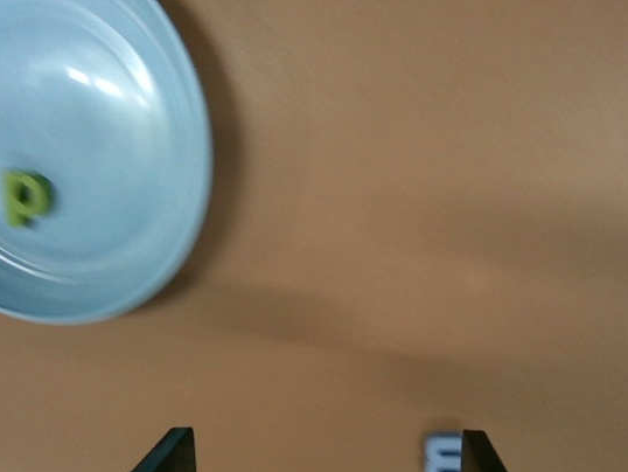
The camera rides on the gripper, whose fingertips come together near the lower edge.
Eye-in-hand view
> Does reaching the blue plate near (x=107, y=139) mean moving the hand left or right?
left
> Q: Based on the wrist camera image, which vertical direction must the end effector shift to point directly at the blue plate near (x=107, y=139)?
up
